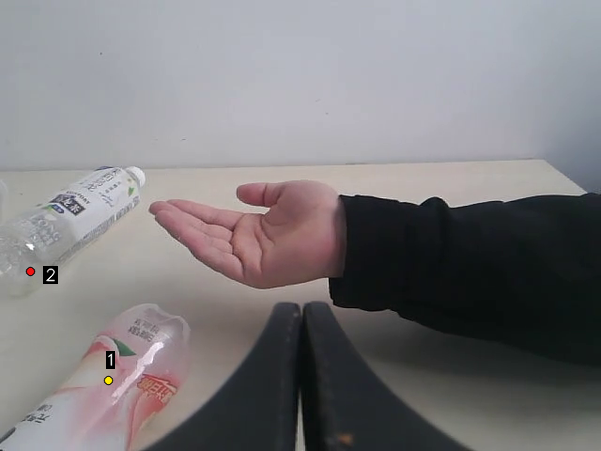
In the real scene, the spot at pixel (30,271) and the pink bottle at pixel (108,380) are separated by 20.9 cm, point to point.
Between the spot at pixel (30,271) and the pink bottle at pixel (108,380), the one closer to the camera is the pink bottle at pixel (108,380).
